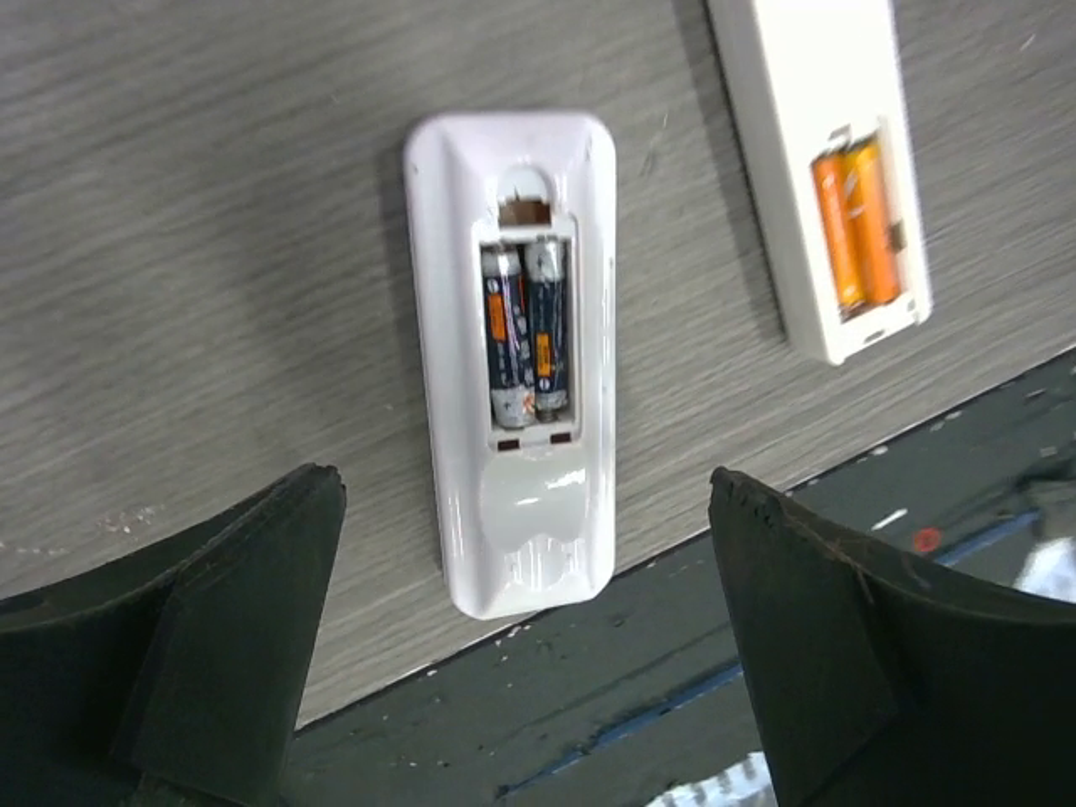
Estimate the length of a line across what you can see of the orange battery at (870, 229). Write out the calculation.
Actual size ≈ 4.3 cm
Edge pixels: (858, 144), (882, 303)
Apparent size = √((882 - 858)² + (303 - 144)²) = 161 px
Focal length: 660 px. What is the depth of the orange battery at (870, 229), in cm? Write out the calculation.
Distance = focal length × actual size / apparent size = 660 × 4.3 / 161 = 17.6 cm
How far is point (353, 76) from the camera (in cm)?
14.7
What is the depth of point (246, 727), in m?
0.101
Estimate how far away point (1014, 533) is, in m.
0.254
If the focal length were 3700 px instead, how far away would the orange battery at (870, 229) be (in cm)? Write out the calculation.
Distance = focal length × actual size / apparent size = 3700 × 4.3 / 161 = 98.8 cm
